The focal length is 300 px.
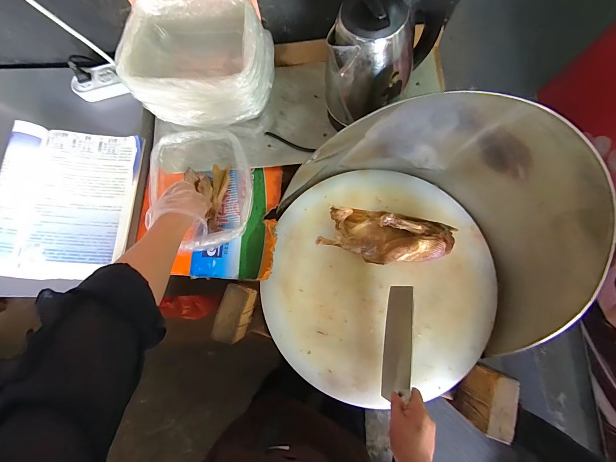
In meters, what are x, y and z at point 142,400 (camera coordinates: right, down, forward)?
(-0.769, 0.788, 1.388)

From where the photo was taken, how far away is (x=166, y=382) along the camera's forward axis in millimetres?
1422

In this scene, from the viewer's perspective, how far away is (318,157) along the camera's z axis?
20.31 inches

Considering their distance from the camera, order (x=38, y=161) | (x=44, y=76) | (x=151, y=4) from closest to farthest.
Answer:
(x=151, y=4)
(x=38, y=161)
(x=44, y=76)

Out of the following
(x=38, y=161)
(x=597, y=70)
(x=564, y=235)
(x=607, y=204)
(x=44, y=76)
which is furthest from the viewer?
(x=597, y=70)

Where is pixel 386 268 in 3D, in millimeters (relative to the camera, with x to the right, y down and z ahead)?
(163, 78, 624)

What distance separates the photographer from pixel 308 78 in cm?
66.7

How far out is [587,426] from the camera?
1294 millimetres

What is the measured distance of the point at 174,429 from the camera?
52.45 inches

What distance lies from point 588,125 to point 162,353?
6.873 ft

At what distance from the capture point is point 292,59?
67.5cm

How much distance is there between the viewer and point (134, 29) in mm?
511

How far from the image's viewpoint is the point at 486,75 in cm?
191.2

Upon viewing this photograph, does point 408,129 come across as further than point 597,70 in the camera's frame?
No

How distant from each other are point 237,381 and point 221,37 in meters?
1.345

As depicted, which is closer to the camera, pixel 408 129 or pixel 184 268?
pixel 408 129

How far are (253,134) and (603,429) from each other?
1.783 meters

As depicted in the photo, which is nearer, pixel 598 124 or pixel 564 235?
pixel 564 235

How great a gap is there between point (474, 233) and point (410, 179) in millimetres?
172

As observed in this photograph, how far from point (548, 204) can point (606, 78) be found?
1100mm

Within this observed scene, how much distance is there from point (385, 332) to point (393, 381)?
0.087 meters

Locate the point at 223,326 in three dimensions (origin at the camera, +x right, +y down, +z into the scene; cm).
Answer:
(-15.4, 17.4, 54.4)

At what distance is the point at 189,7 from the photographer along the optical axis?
523 millimetres
